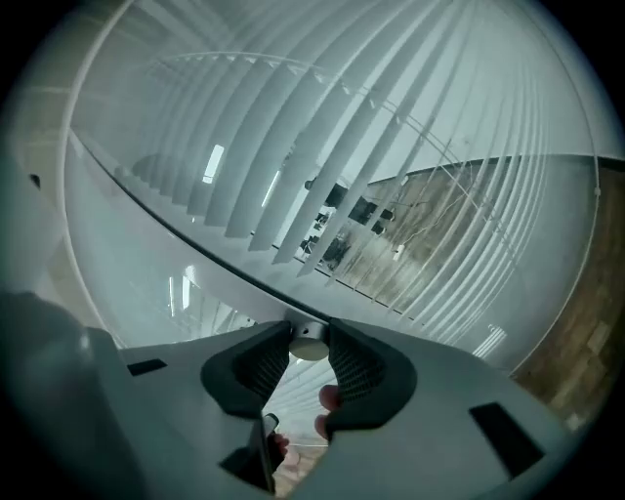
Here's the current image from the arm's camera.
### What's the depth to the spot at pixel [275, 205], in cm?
Depth: 8.7 cm.

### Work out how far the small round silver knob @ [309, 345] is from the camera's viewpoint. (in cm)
7.8 cm.

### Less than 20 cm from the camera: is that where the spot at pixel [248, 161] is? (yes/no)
yes

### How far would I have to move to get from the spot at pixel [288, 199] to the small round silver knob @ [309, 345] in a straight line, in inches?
The distance is about 3.5 in.

